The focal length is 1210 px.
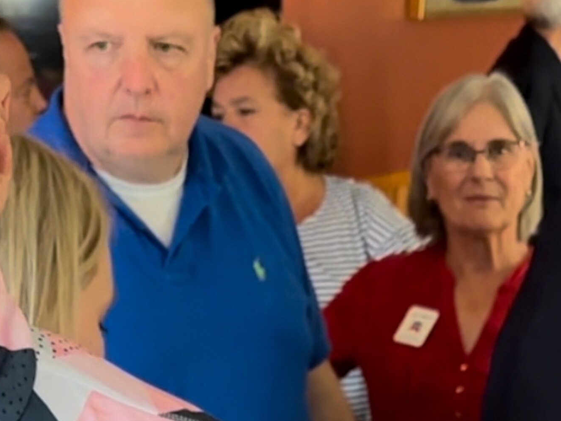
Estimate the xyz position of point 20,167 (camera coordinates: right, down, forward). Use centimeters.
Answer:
(-31, -5, 143)

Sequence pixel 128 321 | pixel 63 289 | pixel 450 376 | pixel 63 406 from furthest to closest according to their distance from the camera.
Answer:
pixel 450 376 → pixel 128 321 → pixel 63 289 → pixel 63 406

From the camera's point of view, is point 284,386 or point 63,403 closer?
point 63,403

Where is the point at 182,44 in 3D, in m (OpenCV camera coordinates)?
(-0.16, -0.26, 1.92)

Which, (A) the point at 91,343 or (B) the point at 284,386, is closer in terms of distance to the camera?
(A) the point at 91,343

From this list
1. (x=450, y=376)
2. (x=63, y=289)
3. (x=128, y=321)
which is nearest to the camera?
(x=63, y=289)

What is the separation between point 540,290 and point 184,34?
71 centimetres

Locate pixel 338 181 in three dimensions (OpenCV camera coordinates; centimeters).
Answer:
(16, -8, 326)

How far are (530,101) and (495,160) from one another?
1.42 metres

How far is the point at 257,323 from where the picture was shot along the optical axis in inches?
72.4

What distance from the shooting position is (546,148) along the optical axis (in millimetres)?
3937

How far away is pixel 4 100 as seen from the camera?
107 centimetres

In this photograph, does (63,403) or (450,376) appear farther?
(450,376)

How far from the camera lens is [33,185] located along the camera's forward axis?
1.41 meters

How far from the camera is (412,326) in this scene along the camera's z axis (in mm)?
2456

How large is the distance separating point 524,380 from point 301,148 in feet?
5.52

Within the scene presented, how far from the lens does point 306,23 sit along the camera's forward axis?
4128 millimetres

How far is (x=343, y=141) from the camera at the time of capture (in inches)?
172

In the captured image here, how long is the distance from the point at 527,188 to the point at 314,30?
1.63m

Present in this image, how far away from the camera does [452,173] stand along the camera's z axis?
8.74 ft

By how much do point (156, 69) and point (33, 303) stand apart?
637mm

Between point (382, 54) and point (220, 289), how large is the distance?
2820 millimetres

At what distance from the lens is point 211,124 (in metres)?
2.11
